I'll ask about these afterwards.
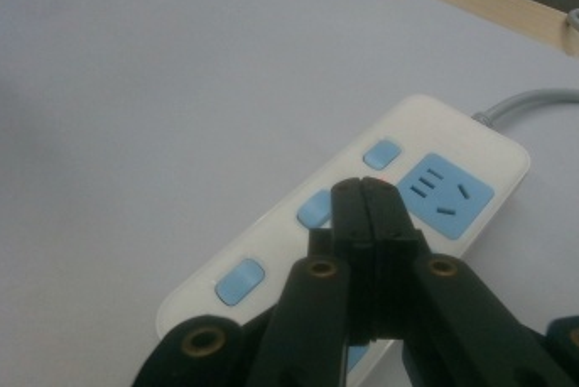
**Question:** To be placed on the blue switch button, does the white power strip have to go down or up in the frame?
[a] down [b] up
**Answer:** [a]

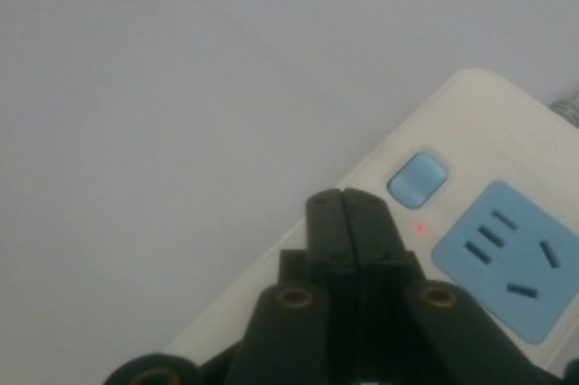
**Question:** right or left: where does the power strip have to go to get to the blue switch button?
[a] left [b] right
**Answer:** [a]

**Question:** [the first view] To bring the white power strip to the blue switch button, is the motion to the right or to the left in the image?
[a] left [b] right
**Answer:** [a]

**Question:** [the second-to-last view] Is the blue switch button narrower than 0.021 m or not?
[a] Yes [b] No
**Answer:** [a]

